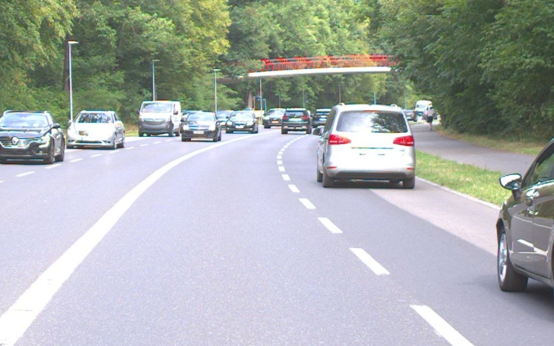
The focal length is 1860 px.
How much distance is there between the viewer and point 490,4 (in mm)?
79579

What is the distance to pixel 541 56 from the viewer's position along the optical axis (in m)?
63.8

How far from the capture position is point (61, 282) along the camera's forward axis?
52.5ft

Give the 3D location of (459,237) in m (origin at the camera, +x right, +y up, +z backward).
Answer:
(2.20, -0.78, -22.59)

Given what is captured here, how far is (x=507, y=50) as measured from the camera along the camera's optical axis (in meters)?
65.8

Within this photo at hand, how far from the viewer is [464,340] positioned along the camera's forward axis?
41.1 feet

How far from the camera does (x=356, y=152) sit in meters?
36.3

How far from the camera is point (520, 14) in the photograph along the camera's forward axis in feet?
213

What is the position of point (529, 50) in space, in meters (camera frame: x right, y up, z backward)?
(8.70, 4.21, -64.37)

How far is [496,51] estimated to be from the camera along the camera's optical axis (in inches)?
2983

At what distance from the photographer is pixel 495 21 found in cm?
7816

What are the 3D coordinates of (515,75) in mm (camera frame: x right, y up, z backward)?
(9253, 3791, -72573)
